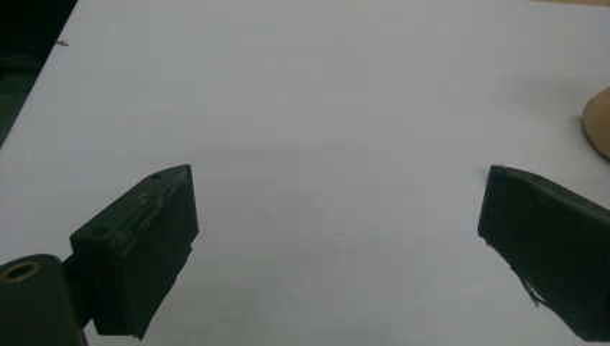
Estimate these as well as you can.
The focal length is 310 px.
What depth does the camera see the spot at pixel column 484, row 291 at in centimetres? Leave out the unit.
14.0

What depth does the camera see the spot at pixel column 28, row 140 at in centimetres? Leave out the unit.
15.4

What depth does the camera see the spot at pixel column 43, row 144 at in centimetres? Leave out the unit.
15.4

